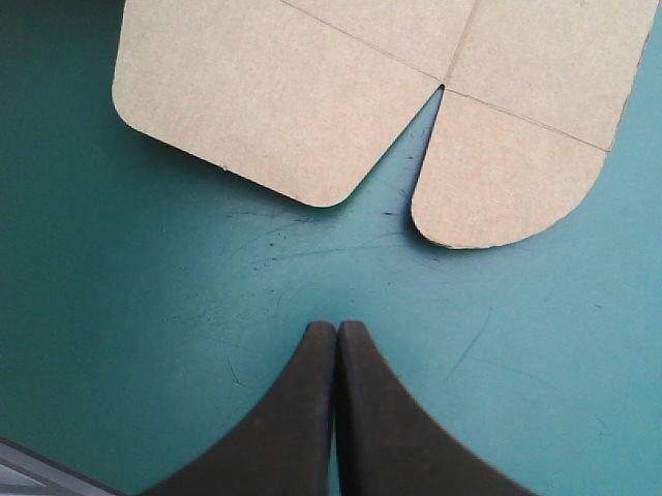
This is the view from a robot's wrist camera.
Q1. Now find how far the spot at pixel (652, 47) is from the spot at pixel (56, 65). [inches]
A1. 13.7 inches.

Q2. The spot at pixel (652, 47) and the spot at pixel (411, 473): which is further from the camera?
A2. The spot at pixel (652, 47).

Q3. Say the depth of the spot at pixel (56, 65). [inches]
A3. 11.5 inches.

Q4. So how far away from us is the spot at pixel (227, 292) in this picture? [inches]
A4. 10.9 inches.

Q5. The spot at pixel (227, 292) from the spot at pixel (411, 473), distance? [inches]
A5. 8.8 inches.

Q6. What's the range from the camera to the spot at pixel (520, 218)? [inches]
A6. 11.1 inches.

